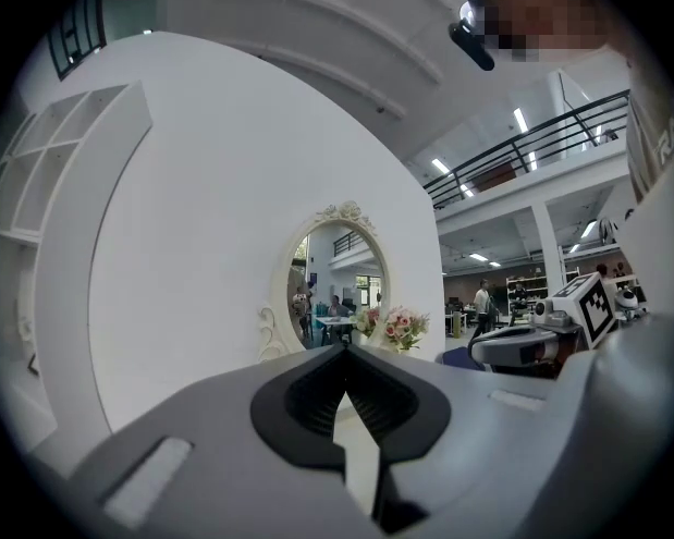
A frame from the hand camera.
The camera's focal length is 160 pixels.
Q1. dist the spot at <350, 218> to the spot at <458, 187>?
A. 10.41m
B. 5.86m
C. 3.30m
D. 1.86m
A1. C. 3.30m

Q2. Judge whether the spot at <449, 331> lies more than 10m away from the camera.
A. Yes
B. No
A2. B. No

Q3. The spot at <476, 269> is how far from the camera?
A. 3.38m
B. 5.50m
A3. B. 5.50m

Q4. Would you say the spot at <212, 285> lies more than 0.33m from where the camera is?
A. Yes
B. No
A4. A. Yes

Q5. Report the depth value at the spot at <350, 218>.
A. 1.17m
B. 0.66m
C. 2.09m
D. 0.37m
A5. B. 0.66m

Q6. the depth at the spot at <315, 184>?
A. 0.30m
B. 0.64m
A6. B. 0.64m

